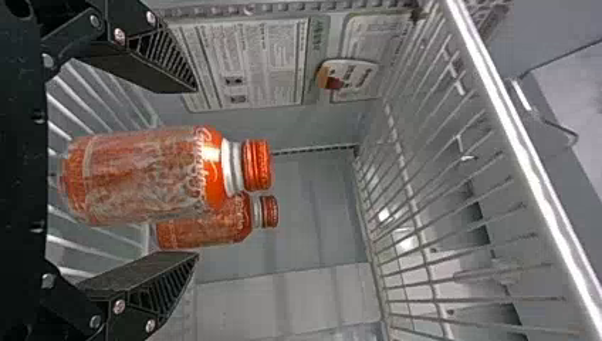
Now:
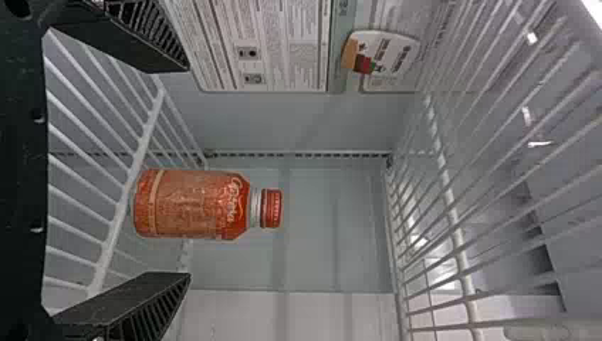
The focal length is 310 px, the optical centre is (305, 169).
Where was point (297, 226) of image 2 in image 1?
[282, 216]
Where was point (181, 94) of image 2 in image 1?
[169, 117]
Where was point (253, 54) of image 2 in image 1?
[239, 81]
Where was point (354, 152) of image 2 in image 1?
[325, 147]
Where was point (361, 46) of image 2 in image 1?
[331, 71]
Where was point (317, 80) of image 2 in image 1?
[294, 96]
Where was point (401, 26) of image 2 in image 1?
[363, 55]
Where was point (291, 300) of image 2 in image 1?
[287, 279]
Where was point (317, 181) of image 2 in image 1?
[294, 174]
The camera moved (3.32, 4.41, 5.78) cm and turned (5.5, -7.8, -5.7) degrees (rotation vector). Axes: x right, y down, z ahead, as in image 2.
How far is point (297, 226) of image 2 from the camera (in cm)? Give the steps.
In image 1: (282, 216)
Lens distortion: small
Corrected for the turn = (282, 216) rotated by (-5.5, 7.8, 5.7) degrees = (318, 246)
Shift in x = 318 - 297 = 21 px
Pixels from centre = 318 - 305 = 13 px
Depth = (focal length * move right - pixels from centre * move ahead) / shift = (310 * 3.32 - 13 * 5.78) / 21 = (1029.2 - 75.14) / 21 = 954.06 / 21 = 45.4 cm
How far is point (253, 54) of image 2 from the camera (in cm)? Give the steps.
In image 1: (239, 81)
Lens distortion: small
Corrected for the turn = (239, 81) rotated by (-5.5, 7.8, 5.7) degrees = (290, 110)
Shift in y = 110 - 54 = 56 px
Pixels from centre = 110 - 169 = -59 px
Depth = (focal length * move down - pixels from centre * move ahead) / shift = (310 * 4.41 - (-59) * 5.78) / 56 = (1367.1 - (-341.02)) / 56 = 1708.12 / 56 = 30.5 cm
